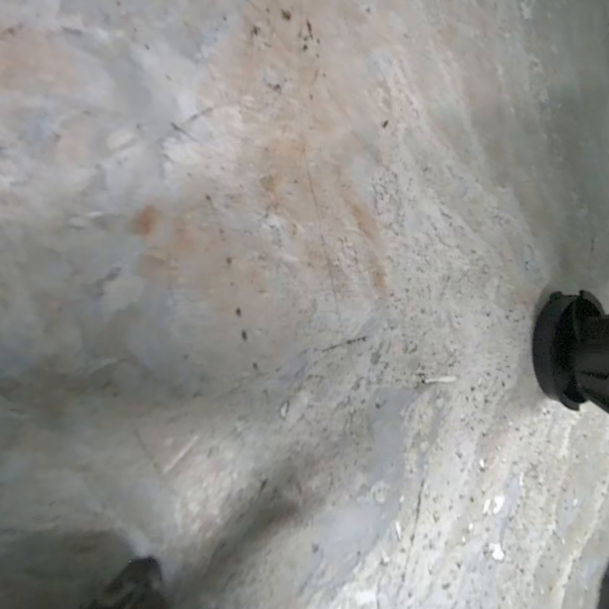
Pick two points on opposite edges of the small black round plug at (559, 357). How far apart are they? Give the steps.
True span ≈ 3.2 cm
Opposite edges: (551, 398), (573, 294)
Span in the image = √((573 − 551)² + (398 − 294)²) = 106 px
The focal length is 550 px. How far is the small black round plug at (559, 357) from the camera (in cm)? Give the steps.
Depth = focal length × true span ÷ span in the image = 550 × 3.2 ÷ 106 = 16.6 cm
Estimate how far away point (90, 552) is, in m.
0.09
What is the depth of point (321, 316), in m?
0.12
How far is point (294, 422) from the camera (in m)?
0.12
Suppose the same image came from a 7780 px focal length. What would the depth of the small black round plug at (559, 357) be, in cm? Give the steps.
Depth = focal length × true span ÷ span in the image = 7780 × 3.2 ÷ 106 = 234.9 cm
